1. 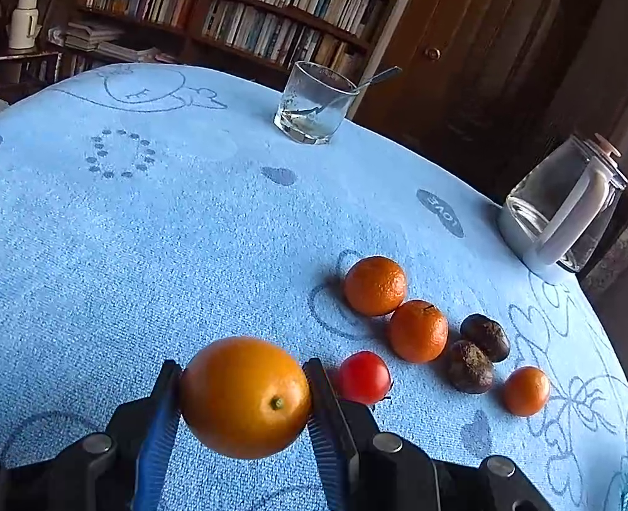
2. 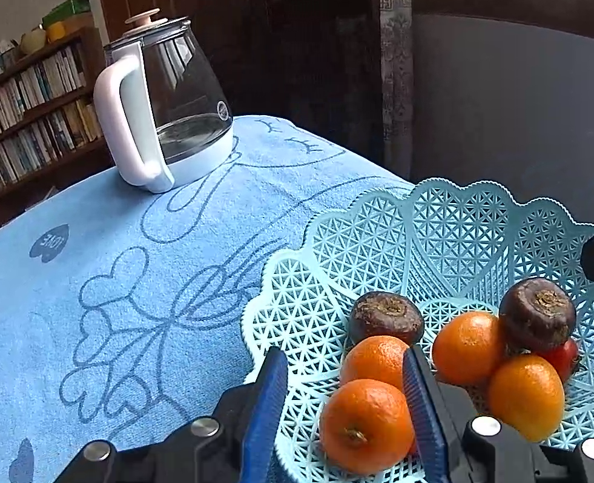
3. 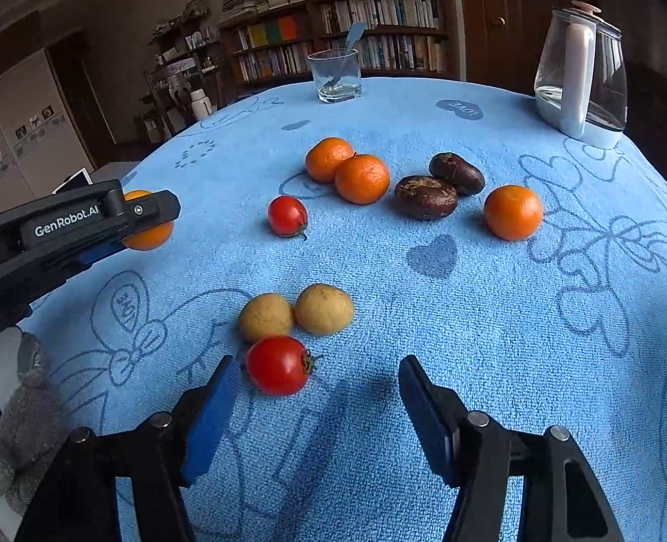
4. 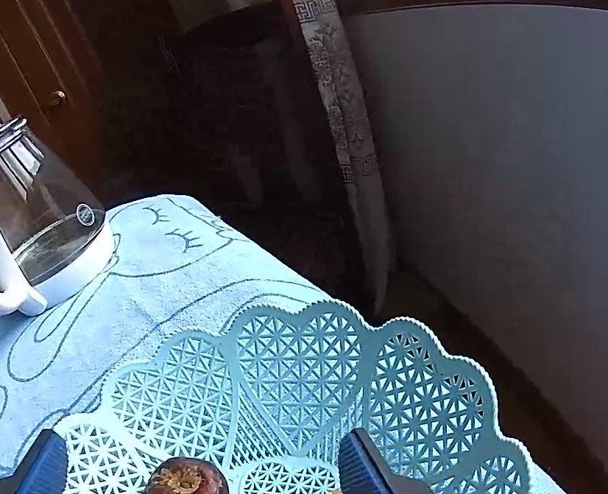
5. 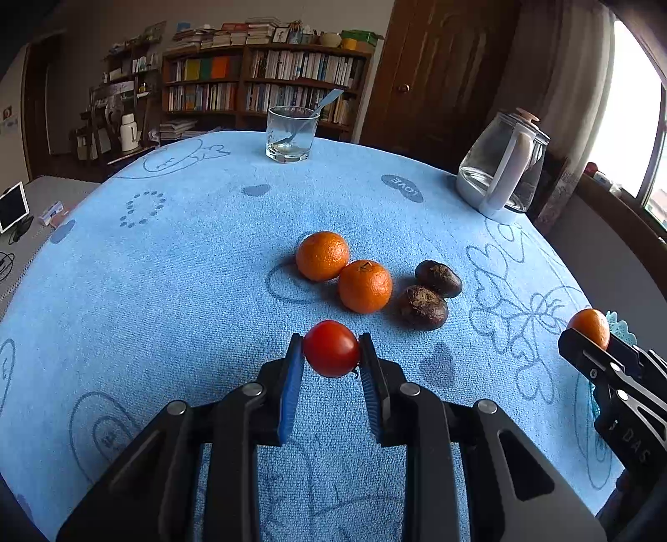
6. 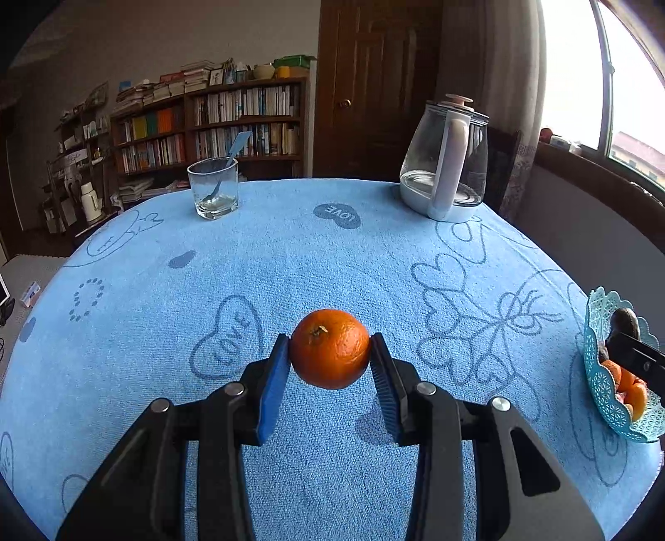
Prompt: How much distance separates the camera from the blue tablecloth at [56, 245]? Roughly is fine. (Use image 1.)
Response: Along the camera's viewing axis, the blue tablecloth at [56, 245] is 17 centimetres out.

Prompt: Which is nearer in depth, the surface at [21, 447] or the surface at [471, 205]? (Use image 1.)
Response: Of the surface at [21, 447] and the surface at [471, 205], the camera is closer to the surface at [21, 447].

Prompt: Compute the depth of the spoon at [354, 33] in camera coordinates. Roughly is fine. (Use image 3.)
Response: The spoon at [354, 33] has a depth from the camera of 29 centimetres.

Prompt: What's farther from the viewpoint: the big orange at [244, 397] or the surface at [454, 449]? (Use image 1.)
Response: Of the pair the big orange at [244, 397] and the surface at [454, 449], the one farther out is the surface at [454, 449].

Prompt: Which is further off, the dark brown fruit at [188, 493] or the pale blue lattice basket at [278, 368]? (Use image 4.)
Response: Of the two, the dark brown fruit at [188, 493] and the pale blue lattice basket at [278, 368], the farther is the pale blue lattice basket.

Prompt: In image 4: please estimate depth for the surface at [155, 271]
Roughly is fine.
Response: The camera is separated from the surface at [155, 271] by 40 centimetres.

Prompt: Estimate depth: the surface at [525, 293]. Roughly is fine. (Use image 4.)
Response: The estimated depth of the surface at [525, 293] from the camera is 80 centimetres.

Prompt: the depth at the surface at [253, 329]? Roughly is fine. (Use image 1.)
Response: By my estimate, the surface at [253, 329] is 19 centimetres from the camera.

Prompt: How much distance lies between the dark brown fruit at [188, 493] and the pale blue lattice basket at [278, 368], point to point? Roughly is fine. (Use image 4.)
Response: As the crow flies, the dark brown fruit at [188, 493] to the pale blue lattice basket at [278, 368] is 8 centimetres.

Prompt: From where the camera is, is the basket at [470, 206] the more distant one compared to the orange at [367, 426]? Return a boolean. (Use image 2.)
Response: True

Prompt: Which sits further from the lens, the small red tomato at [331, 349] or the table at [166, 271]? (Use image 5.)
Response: From the camera's viewpoint, the farther of the table at [166, 271] and the small red tomato at [331, 349] is the table.

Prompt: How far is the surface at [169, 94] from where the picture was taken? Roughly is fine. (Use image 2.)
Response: The range from the camera to the surface at [169, 94] is 38 centimetres.

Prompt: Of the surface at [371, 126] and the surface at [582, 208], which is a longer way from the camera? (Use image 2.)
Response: In terms of distance to the camera, between the surface at [371, 126] and the surface at [582, 208] the larger belongs to the surface at [371, 126].

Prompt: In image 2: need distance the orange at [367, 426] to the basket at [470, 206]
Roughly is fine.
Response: The direct distance between the orange at [367, 426] and the basket at [470, 206] works out to 17 centimetres.

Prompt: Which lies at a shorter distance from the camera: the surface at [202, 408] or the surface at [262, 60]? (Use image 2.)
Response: Between the surface at [262, 60] and the surface at [202, 408], the nearer to the camera turns out to be the surface at [202, 408].

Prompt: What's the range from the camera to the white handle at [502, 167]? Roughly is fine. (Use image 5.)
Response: From where the picture was taken, the white handle at [502, 167] is about 29 centimetres away.

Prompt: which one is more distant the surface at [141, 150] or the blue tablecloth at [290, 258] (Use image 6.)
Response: Between the blue tablecloth at [290, 258] and the surface at [141, 150], the one that lies farther from the camera is the surface at [141, 150].

